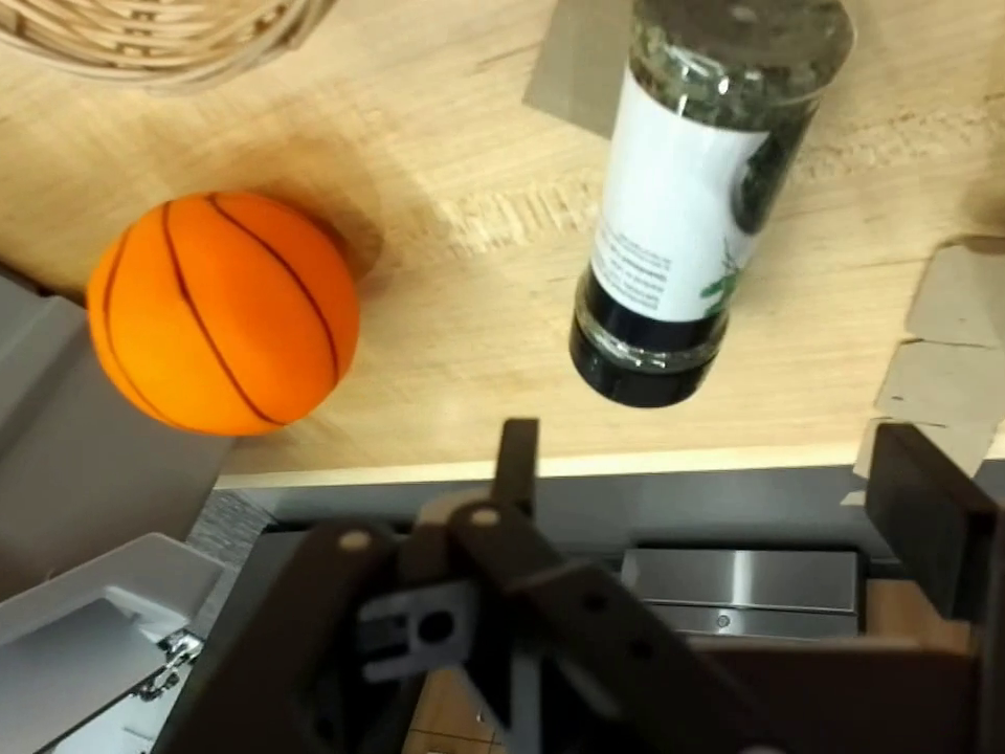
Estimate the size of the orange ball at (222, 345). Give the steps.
Real span ≈ 8.2 cm
Edges: (222, 193), (222, 436)
Apparent span = 436 − 193 = 243 px
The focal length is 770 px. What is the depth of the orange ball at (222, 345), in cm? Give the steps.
Distance = focal length × real span / apparent span = 770 × 8.2 / 243 = 26.0 cm
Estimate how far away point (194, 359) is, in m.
0.239
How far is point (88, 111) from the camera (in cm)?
27.8
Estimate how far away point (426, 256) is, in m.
0.296
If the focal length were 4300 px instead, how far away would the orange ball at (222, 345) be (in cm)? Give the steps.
Distance = focal length × real span / apparent span = 4300 × 8.2 / 243 = 145.1 cm
